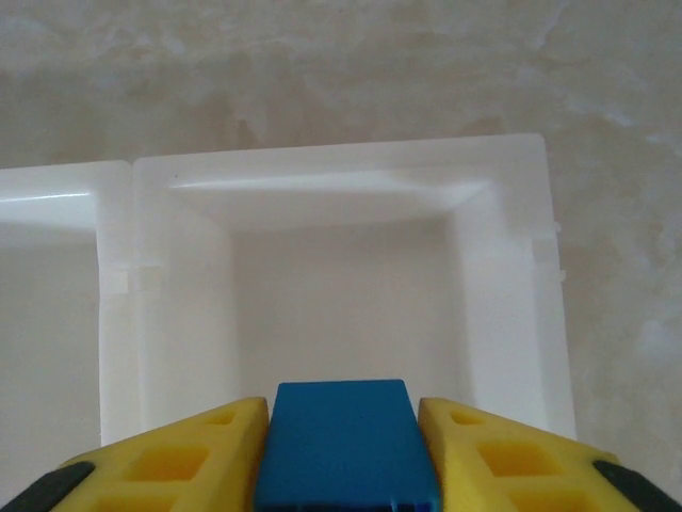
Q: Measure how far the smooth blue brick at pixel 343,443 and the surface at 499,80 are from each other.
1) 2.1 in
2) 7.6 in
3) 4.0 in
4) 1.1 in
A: 2
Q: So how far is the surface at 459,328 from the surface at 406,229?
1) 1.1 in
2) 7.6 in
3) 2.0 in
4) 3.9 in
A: 3
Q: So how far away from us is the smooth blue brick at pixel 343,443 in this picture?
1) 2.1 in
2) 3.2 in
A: 2
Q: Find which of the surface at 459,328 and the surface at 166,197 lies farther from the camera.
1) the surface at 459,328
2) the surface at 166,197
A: 1
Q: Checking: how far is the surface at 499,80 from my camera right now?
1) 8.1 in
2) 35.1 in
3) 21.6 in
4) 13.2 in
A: 1
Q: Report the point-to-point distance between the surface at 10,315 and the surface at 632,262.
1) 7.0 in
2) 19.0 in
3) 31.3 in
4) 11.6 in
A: 4
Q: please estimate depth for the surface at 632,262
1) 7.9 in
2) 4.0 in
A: 1
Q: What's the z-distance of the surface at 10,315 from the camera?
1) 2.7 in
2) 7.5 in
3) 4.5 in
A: 2
